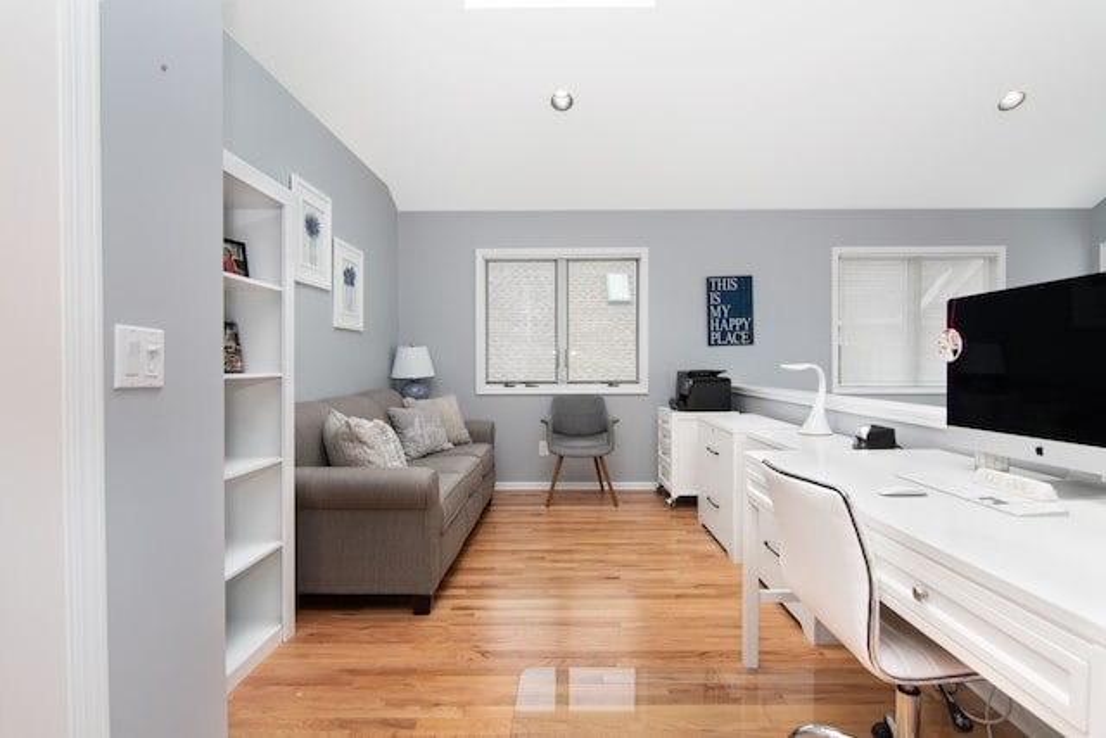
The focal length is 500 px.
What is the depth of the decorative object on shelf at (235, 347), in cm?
189.6
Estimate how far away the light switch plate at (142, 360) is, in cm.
84.2
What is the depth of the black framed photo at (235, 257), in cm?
188.3
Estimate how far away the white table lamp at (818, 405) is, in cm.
236.7
